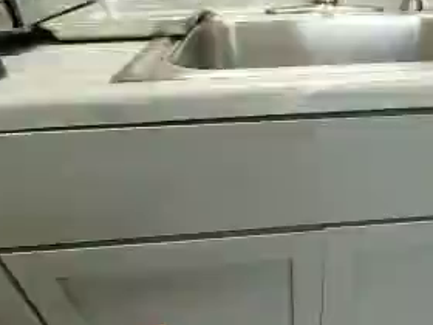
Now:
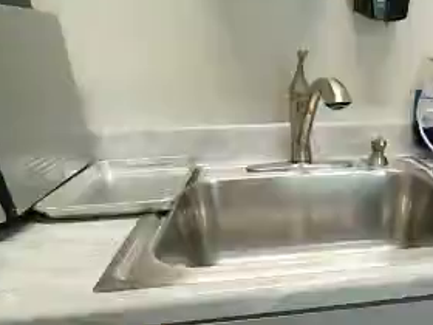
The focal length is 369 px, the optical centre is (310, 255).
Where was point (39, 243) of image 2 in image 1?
[50, 56]
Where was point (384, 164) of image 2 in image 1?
[418, 9]
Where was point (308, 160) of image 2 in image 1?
[334, 0]
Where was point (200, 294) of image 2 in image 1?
[221, 88]
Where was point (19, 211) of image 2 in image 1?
[26, 24]
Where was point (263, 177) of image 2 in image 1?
[283, 19]
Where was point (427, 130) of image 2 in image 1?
out of view
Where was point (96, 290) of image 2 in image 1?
[113, 81]
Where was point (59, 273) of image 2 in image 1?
[73, 72]
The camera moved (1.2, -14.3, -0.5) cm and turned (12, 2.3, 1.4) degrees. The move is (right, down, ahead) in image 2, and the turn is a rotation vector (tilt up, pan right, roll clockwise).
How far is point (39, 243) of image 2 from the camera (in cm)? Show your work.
In image 1: (50, 56)
Lens distortion: too large to triangulate
Depth by eye: about 54.8 cm
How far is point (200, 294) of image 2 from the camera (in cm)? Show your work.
In image 1: (221, 88)
Lens distortion: small
Corrected for the turn = (221, 88) rotated by (-12, -2.3, -1.4) degrees = (209, 175)
Shift in y = 175 - 294 = -119 px
Pixels from centre = 175 - 255 = -80 px
Depth = (focal length * move down - pixels from centre * move ahead) / shift = (369 * (-14.3) - (-80) * (-0.5)) / (-119) = (-5276.7 - 40) / (-119) = -5316.7 / (-119) = 44.7 cm
